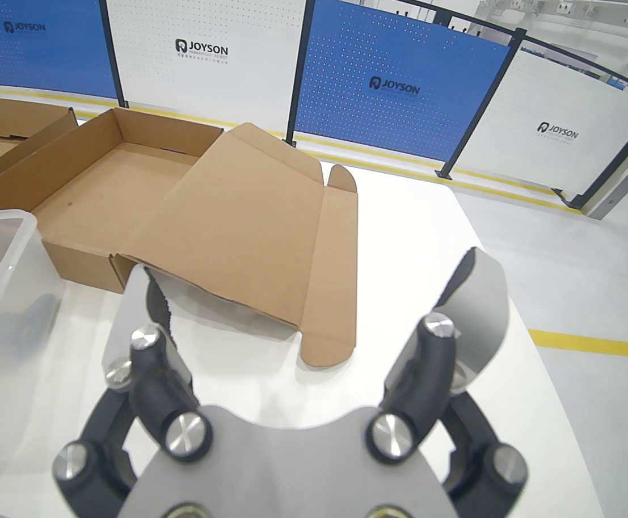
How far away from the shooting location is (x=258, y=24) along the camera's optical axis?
1.803m

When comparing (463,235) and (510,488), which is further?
(463,235)

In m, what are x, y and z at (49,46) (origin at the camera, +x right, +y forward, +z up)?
(-2.150, 1.822, 1.733)

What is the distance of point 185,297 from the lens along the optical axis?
30.7 centimetres

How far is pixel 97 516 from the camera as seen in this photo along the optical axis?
2.02 inches

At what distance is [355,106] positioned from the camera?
7.224 ft

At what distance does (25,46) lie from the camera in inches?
70.94

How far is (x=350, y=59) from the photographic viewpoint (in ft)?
6.407

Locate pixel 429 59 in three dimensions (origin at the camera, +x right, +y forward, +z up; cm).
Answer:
(83.8, 192.1, 143.6)

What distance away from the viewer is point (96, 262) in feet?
0.836

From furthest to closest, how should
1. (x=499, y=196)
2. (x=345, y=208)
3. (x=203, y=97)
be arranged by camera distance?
(x=499, y=196), (x=203, y=97), (x=345, y=208)

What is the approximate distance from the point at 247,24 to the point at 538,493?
8.334 feet

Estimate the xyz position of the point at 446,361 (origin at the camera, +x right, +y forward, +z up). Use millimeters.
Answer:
(36, 75, -28)

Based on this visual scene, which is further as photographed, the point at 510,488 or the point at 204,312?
the point at 204,312

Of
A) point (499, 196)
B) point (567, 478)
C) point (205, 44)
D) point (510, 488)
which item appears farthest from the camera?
point (499, 196)

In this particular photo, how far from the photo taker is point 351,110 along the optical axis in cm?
223.0

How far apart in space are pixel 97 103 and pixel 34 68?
1.949 feet

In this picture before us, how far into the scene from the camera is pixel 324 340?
0.993 feet

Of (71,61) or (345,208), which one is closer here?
(345,208)

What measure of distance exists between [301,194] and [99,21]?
2630 mm

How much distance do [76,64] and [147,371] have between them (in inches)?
123.66

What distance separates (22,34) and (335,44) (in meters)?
2.533

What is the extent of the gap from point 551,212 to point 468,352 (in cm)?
312.4
